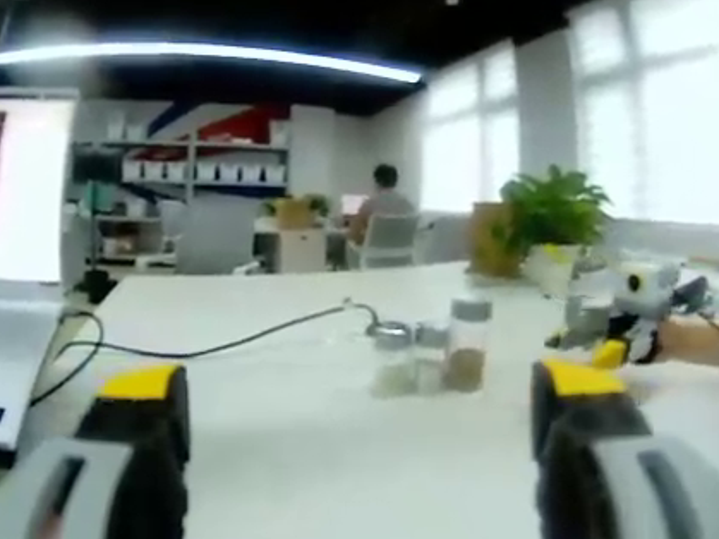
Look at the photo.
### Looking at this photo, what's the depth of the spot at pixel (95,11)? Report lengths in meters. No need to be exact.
Somewhere near 1.97 meters.

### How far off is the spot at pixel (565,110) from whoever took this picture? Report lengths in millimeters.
Maybe 2372 millimeters.

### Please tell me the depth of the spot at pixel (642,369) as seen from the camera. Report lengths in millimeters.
406 millimeters.

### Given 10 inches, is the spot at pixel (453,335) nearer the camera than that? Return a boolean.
False

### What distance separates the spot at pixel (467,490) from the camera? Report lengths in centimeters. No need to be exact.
The camera is 26 centimeters from the spot at pixel (467,490).

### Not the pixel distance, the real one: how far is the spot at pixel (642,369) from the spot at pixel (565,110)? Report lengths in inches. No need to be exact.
Close to 108 inches.

